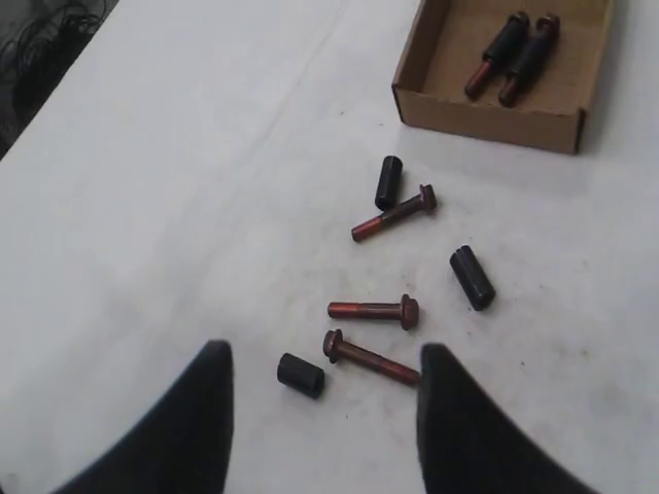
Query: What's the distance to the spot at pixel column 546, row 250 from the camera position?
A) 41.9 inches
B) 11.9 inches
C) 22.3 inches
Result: B
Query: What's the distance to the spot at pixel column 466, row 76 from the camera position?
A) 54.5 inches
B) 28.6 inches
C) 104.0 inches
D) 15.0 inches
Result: D
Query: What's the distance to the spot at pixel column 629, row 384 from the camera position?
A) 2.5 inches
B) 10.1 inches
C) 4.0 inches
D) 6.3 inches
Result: B
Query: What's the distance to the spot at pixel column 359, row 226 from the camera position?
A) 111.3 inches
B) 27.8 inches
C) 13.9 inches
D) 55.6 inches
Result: C
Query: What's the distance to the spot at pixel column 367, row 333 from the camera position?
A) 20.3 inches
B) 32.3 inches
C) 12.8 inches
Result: C
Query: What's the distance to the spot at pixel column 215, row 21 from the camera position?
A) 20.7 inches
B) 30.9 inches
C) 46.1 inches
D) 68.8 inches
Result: A
